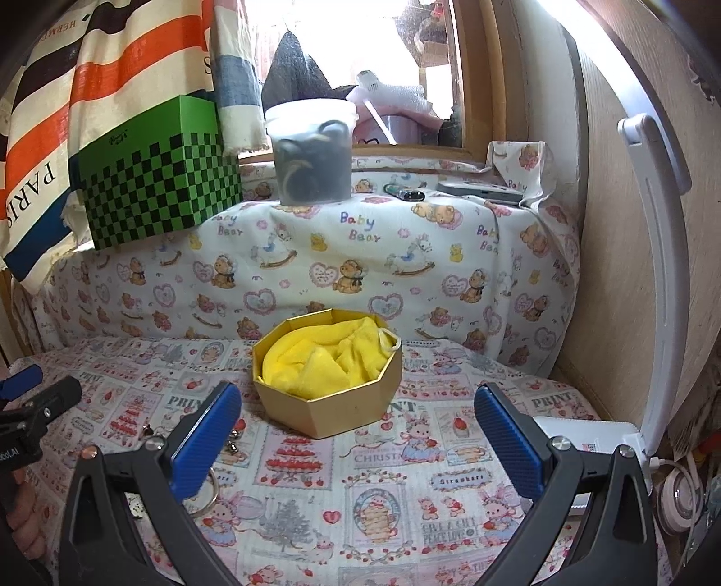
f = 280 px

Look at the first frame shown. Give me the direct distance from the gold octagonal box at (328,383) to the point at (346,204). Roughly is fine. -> It comes to 16 centimeters.
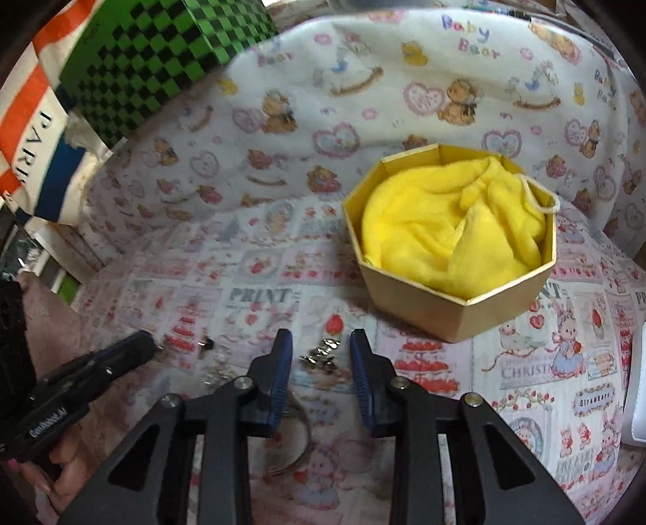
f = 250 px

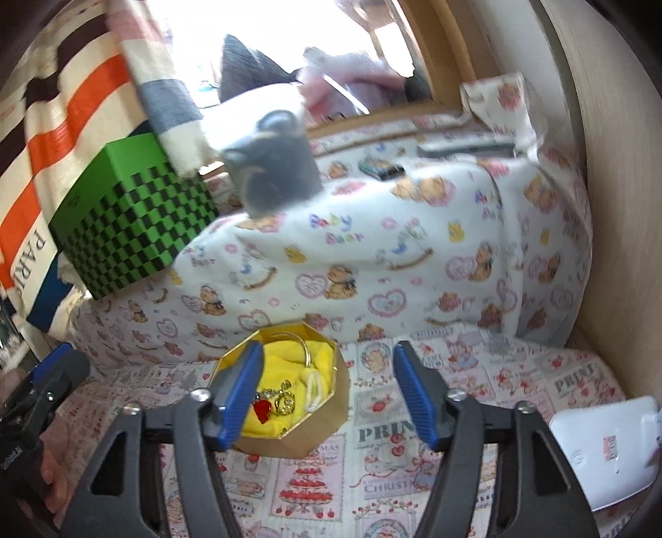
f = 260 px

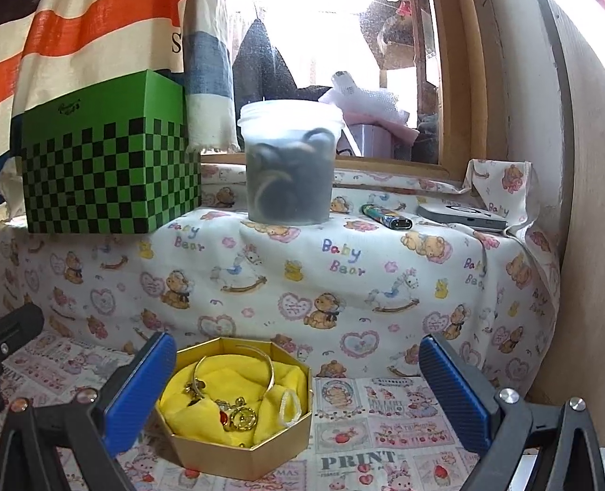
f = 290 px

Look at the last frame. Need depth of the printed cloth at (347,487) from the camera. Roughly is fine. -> The printed cloth at (347,487) sits about 13 centimeters away.
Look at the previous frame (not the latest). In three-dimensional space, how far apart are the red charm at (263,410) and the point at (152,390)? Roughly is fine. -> The distance is about 21 centimeters.
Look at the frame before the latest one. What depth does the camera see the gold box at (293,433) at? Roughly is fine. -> Roughly 14 centimeters from the viewpoint.
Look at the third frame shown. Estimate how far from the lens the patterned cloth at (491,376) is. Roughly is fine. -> Roughly 17 centimeters from the viewpoint.
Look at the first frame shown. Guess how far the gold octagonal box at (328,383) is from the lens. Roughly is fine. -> Depth: 18 centimeters.
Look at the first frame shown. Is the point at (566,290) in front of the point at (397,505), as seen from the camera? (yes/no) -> No
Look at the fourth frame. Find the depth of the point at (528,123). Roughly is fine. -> 25 centimeters.
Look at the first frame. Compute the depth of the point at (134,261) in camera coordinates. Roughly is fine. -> The point at (134,261) sits about 25 centimeters away.
